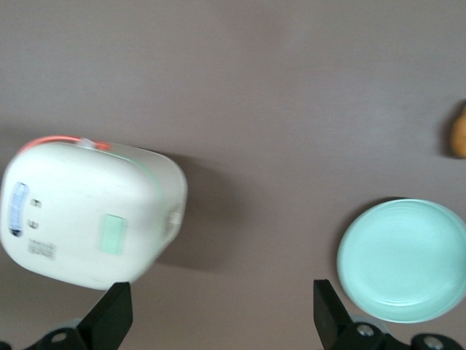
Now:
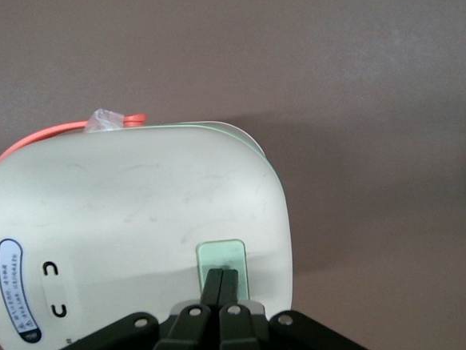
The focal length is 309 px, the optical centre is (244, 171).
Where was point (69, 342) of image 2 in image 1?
[34, 242]
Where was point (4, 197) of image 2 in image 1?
[28, 165]
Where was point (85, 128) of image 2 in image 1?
[76, 143]
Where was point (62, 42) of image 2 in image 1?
[92, 77]
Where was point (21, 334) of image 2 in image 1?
[12, 230]
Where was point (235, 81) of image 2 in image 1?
[186, 133]
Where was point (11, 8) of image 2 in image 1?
[70, 50]
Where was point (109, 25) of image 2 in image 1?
[122, 77]
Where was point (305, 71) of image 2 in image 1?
[229, 141]
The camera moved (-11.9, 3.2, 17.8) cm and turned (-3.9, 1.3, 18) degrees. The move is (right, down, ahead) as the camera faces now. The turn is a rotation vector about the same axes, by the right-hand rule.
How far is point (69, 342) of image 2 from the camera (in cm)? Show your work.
In image 1: (34, 242)
Lens distortion: small
With the camera's turn undone = (34, 242) rotated by (3.9, -1.3, -18) degrees = (57, 283)
Disparity in y = 283 − 342 = -59 px
Pixels from centre = 283 − 171 = 112 px
Depth = (focal length × move down − pixels from centre × move ahead) / disparity = (309 × 3.2 − 112 × 17.8) / (-59) = (988.8 − 1993.6) / (-59) = -1004.8 / (-59) = 17.0 cm
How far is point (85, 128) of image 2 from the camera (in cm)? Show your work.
In image 1: (76, 143)
Lens distortion: small
With the camera's turn undone = (76, 143) rotated by (3.9, -1.3, -18) degrees = (63, 177)
Disparity in y = 177 − 128 = 49 px
Pixels from centre = 177 − 171 = 6 px
Depth = (focal length × move down − pixels from centre × move ahead) / disparity = (309 × 3.2 − 6 × 17.8) / 49 = (988.8 − 106.8) / 49 = 882 / 49 = 18.0 cm
